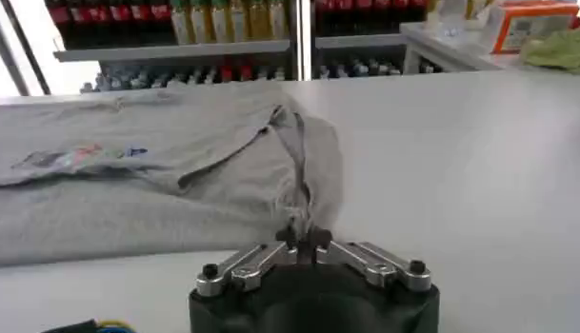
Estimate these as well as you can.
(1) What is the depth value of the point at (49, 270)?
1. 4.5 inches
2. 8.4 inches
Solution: 2
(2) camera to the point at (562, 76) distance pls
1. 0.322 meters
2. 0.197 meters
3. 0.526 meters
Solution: 3
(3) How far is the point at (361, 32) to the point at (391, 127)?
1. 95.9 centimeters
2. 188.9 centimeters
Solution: 1
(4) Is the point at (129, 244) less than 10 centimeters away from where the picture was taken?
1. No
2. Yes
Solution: 1
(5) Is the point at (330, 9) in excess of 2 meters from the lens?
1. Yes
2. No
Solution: 2
